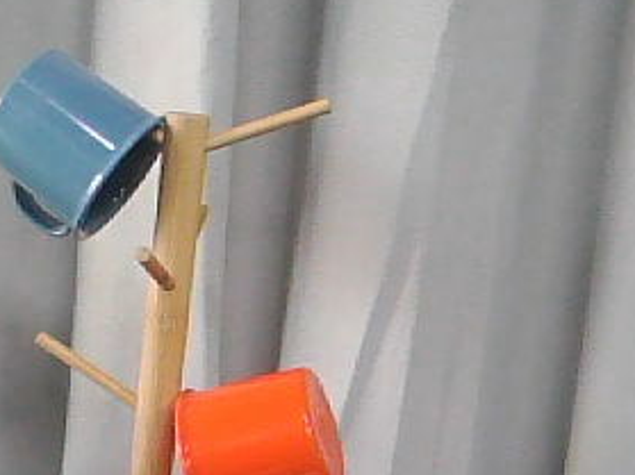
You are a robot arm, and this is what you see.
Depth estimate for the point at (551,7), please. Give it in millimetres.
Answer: roughly 649 millimetres
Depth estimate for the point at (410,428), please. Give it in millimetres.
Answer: roughly 685 millimetres
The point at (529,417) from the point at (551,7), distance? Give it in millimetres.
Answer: roughly 245 millimetres
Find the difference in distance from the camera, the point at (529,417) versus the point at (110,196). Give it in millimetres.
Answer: roughly 153 millimetres
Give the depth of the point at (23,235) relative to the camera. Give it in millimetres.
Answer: roughly 703 millimetres
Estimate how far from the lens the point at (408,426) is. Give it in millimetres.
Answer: roughly 684 millimetres
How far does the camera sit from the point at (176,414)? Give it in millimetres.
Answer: roughly 552 millimetres
